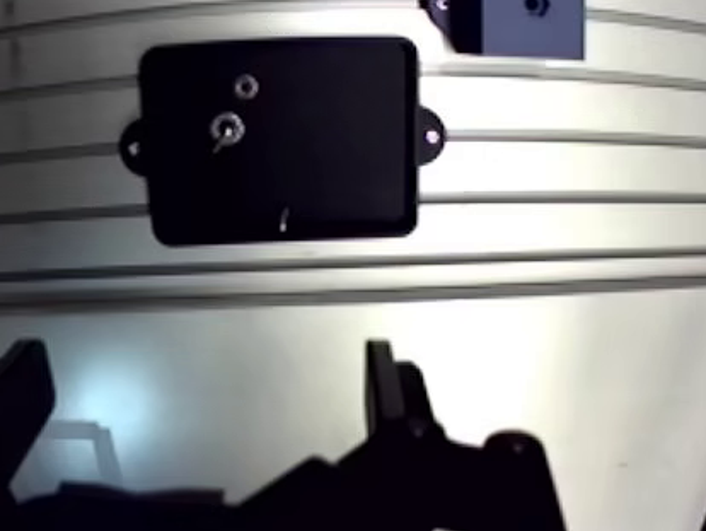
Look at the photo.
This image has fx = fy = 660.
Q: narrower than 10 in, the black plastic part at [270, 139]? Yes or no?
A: Yes.
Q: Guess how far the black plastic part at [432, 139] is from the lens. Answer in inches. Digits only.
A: 18.7
